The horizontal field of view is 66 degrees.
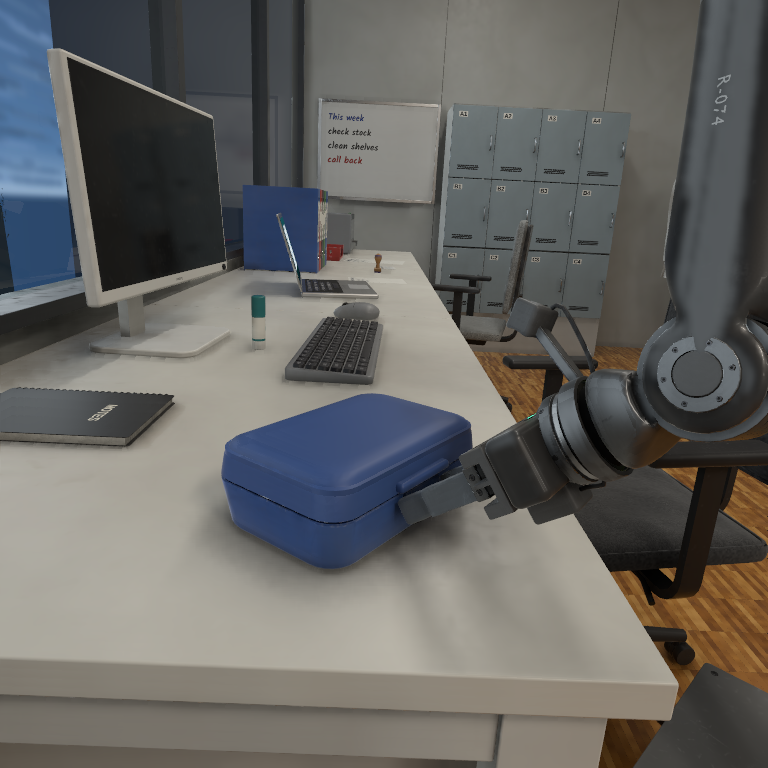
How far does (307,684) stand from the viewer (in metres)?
0.347

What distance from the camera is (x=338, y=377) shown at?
89.6 cm

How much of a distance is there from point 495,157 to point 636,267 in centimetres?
152.7

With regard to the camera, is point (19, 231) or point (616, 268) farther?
point (19, 231)

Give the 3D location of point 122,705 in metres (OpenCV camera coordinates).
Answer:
(-0.160, 0.196, 0.363)

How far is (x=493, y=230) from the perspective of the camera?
165.91 inches

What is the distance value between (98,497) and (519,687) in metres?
0.385

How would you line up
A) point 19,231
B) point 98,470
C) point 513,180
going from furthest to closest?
1. point 19,231
2. point 513,180
3. point 98,470

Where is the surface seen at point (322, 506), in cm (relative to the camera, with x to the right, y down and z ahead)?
(-4.3, 8.5, 41.4)

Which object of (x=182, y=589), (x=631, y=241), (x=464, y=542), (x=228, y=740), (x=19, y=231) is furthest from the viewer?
(x=19, y=231)

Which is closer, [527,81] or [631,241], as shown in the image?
[527,81]

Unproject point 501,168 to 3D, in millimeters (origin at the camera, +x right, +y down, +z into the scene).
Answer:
(809, -1484, 4097)

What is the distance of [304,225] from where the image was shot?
228.5 centimetres

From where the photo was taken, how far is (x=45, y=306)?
1042 millimetres

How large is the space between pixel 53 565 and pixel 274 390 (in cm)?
44.9

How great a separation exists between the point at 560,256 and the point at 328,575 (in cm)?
418.5

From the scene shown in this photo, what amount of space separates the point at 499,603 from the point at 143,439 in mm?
434

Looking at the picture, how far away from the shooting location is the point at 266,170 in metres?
3.157

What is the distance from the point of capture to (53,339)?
112.8 centimetres

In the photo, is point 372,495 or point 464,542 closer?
point 372,495

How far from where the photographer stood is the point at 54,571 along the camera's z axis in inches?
16.55

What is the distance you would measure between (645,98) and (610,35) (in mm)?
510

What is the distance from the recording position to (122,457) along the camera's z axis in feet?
1.998
